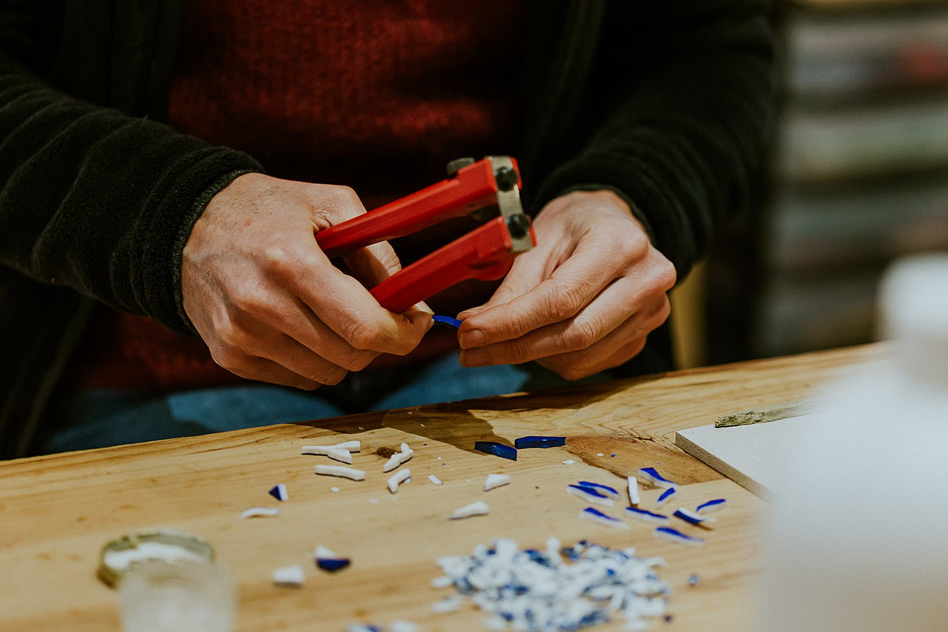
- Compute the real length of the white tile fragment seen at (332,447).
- 3.4 centimetres, roughly.
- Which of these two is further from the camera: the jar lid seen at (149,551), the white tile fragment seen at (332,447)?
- Probably the white tile fragment.
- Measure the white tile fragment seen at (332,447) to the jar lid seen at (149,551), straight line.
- Best guess: 14.6 centimetres.
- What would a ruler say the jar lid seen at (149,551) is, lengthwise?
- Estimated 5.3 centimetres.
